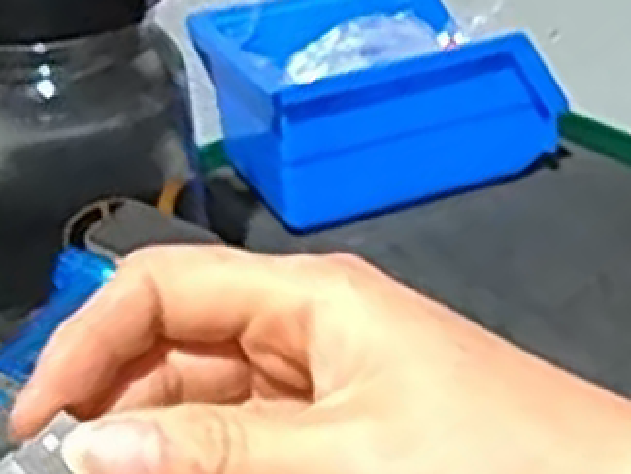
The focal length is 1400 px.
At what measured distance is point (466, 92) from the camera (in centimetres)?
60.0

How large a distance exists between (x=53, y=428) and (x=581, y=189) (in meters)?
0.37

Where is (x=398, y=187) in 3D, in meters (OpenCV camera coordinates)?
(0.037, -0.022, 0.611)

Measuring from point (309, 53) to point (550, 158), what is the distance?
0.393 ft

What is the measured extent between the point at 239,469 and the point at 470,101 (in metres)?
0.34

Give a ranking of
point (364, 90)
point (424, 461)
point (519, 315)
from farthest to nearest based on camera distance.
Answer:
point (364, 90)
point (519, 315)
point (424, 461)

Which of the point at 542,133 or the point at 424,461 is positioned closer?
the point at 424,461

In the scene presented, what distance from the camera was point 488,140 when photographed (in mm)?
618

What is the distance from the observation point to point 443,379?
0.29 m

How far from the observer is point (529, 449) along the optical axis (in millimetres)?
284

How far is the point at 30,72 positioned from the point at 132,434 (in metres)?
0.23

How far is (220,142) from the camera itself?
658 millimetres

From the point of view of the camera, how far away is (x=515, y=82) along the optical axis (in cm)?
60.5

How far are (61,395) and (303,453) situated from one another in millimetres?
54

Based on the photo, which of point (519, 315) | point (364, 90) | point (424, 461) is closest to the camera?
point (424, 461)

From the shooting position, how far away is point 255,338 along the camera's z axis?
0.31m

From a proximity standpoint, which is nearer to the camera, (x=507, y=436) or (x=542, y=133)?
(x=507, y=436)

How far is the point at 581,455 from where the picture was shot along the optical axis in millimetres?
285

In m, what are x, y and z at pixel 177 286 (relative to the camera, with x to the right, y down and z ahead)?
(-0.030, 0.011, 0.310)

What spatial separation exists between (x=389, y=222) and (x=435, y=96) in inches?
2.27

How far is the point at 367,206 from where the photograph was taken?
0.61 meters

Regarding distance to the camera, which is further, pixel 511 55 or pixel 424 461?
pixel 511 55

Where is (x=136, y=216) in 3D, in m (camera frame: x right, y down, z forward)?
(-0.051, -0.006, 0.410)
